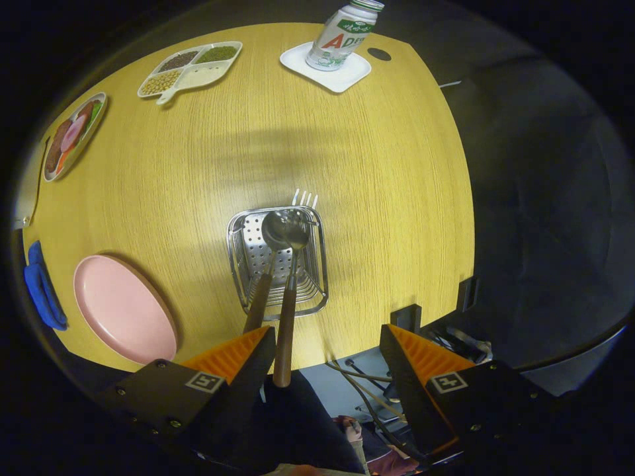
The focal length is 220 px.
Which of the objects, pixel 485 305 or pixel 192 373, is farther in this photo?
pixel 485 305

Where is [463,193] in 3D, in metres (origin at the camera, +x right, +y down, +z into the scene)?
(0.294, -0.109, 0.362)

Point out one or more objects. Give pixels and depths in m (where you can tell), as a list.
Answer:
- wire cutlery holder [280,258]
- wooden table [249,145]: 0.253 m
- pink plate [122,308]
- blue cloth [42,287]
- white coaster [338,80]
- white bottle [343,33]

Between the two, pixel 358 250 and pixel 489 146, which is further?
pixel 489 146

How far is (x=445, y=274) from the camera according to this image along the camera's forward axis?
0.37 metres

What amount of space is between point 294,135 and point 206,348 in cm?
37.9

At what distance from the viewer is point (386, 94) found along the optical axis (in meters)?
0.30

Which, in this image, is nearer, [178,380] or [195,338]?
[178,380]

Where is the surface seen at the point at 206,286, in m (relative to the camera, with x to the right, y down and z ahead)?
(-0.148, 0.071, 0.254)

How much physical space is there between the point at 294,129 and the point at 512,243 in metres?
0.65

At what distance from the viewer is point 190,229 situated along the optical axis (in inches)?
9.57

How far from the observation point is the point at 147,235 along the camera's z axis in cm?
22.5

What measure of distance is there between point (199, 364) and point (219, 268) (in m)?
0.19

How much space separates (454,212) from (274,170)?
0.34 meters

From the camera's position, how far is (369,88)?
11.42 inches

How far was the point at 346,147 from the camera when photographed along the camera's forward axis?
0.945 ft

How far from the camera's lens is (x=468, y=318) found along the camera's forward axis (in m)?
0.79

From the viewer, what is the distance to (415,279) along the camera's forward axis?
13.57 inches
